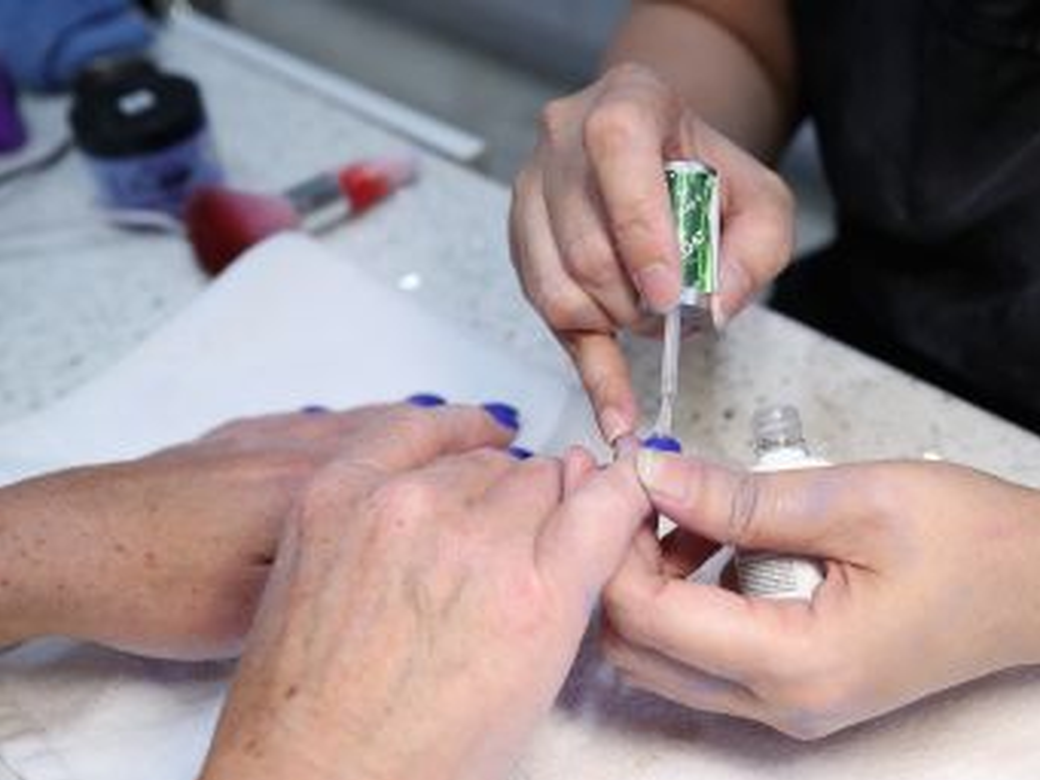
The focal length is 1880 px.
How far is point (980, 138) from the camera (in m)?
0.76
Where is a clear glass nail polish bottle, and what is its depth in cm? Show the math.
Location: (779, 458)
Edges: (776, 598), (782, 406)
Span in pixels = √((782 − 776)² + (598 − 406)²) = 192 px
True span ≈ 5.9 cm
Distance = focal length × true span / span in pixels = 1880 × 5.9 / 192 = 57.8 cm
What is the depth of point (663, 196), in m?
0.63
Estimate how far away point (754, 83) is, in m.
0.86
